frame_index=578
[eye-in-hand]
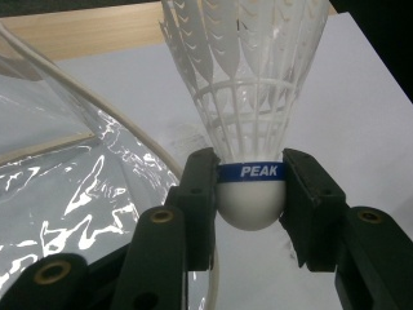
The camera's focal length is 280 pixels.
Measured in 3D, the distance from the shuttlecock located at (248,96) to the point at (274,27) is 1.8 centimeters.
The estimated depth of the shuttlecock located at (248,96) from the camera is 7.4 centimeters.
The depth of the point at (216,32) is 6.9 centimeters.
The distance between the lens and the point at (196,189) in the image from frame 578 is 7.8 centimeters.
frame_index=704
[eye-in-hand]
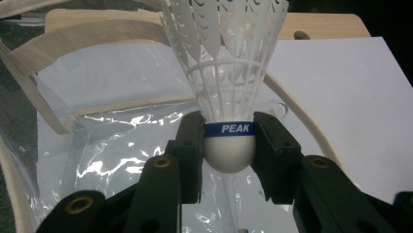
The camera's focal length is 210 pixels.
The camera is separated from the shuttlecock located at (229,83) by 7.6 centimeters.
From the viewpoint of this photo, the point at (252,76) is 7.8 centimeters away.
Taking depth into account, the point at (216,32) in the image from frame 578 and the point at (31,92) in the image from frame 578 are 36.6 centimeters apart.
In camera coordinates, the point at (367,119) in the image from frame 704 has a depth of 45.6 centimeters.
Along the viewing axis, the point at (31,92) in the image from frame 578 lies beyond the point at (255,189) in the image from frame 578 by 27.7 centimeters.
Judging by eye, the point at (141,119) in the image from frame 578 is 38.2 centimeters from the camera.
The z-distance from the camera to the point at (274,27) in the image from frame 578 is 7.0 centimeters.
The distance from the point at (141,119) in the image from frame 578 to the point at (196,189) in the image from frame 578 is 32.0 centimeters.
